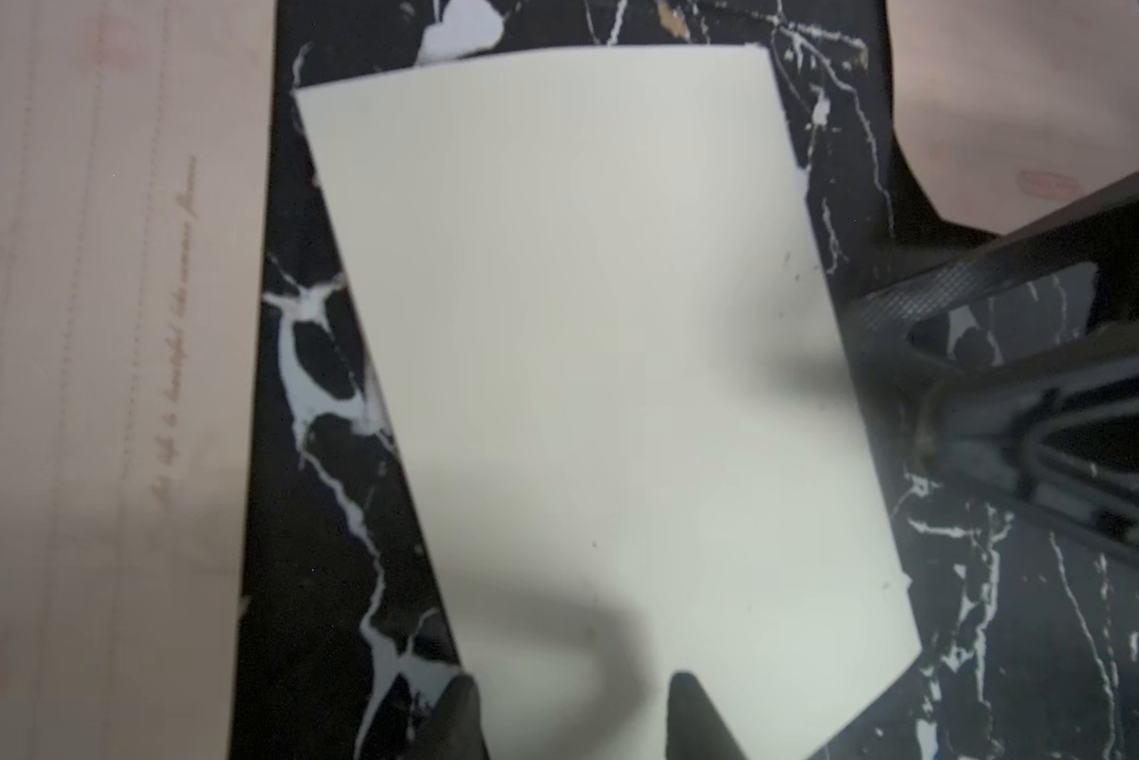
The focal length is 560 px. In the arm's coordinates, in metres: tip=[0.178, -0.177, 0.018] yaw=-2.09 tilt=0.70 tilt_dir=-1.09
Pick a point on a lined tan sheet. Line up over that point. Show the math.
Lined tan sheet: at (33, 49)
Spot straight below the gripper: (555, 682)
Offset right in the picture: about -0.081 m
Offset up in the picture: about 0.094 m
Picture right, in the arm's axes = (cos(yaw), sin(yaw)) = (cos(-2.09), sin(-2.09)) = (-0.496, -0.868)
Picture up, in the arm's axes = (-sin(yaw), cos(yaw)) = (0.868, -0.496)
Move = offset right * picture right + offset up * picture up = -0.081 * (-0.496, -0.868) + 0.094 * (0.868, -0.496) = (0.122, 0.024) m
Goal = tip + move = (0.178, -0.177) + (0.122, 0.024) = (0.300, -0.153) m
Length of the move = sqrt(0.122^2 + 0.024^2) = 0.124 m
Lined up already (within 0.02 m)? 0.124 >= 0.02, so no
